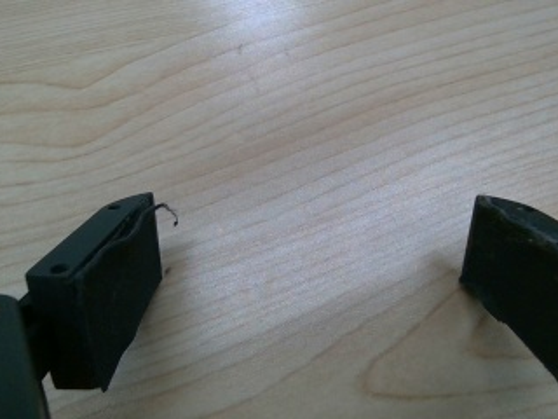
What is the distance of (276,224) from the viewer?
0.108 m

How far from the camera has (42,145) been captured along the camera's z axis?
11.9cm

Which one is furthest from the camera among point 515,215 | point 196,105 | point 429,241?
point 196,105

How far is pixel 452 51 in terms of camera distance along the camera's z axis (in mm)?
139

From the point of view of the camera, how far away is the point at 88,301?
6.2 cm

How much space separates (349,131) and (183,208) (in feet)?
0.188

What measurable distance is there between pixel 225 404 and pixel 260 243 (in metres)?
0.041

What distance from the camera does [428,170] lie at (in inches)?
4.56

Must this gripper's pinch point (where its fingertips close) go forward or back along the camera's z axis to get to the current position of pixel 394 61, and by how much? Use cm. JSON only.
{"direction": "forward", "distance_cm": 2.4}

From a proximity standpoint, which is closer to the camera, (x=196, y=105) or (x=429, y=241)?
(x=429, y=241)

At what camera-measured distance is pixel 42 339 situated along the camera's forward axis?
6.0 cm

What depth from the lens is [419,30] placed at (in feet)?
0.469

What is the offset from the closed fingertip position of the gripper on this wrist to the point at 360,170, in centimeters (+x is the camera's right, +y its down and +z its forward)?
(1.6, -1.4, 0.4)

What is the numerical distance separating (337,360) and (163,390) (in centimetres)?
4.2

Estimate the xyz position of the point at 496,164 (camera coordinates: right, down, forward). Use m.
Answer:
(0.067, -0.014, 0.117)

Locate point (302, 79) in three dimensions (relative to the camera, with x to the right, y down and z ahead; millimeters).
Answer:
(8, -45, 132)

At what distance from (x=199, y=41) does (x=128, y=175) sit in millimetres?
60

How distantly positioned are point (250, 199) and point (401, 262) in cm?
4.6

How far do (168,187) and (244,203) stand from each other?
24mm

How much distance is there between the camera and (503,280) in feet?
0.255

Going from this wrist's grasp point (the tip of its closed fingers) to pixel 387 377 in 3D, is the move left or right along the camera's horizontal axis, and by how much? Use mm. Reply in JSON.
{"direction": "right", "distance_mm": 18}

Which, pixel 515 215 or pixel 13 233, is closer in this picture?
pixel 515 215

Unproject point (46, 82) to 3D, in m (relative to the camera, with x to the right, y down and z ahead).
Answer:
(-0.081, -0.044, 0.130)

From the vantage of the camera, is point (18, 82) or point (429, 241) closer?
point (429, 241)

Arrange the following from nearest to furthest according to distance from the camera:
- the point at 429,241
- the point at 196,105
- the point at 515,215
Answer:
the point at 515,215
the point at 429,241
the point at 196,105

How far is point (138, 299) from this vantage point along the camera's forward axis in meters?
0.079

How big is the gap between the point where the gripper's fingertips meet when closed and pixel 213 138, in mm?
39
